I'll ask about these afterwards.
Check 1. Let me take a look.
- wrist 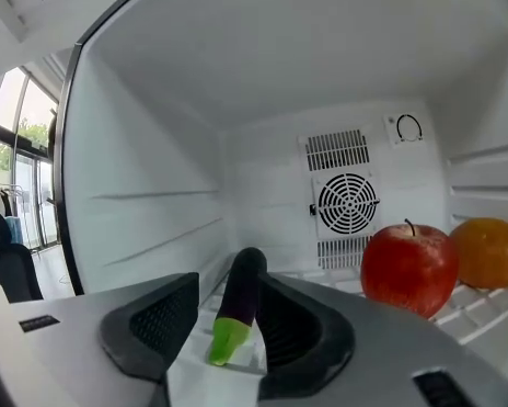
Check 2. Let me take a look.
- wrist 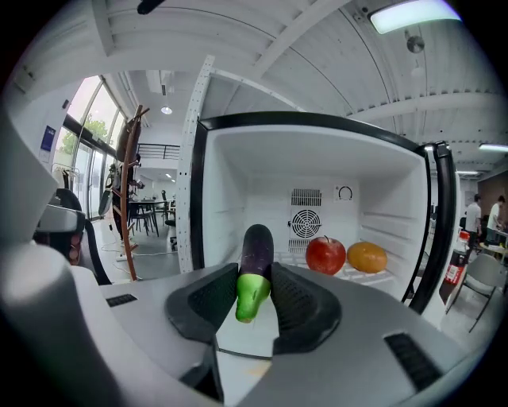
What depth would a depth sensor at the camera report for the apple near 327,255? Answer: 18.9 centimetres
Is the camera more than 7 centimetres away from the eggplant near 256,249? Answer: yes
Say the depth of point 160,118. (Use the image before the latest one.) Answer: 12.1 centimetres
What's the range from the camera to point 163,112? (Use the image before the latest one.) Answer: 12.5 centimetres
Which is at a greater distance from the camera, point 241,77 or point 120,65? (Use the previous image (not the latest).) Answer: point 241,77
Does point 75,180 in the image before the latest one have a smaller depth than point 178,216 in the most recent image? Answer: yes
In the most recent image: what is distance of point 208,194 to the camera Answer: 15.0 centimetres
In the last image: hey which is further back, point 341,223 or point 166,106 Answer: point 166,106
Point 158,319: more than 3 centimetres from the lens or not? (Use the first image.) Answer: yes
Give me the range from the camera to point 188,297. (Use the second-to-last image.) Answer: 9.3 centimetres
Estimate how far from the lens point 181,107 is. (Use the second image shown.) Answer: 371.5 centimetres
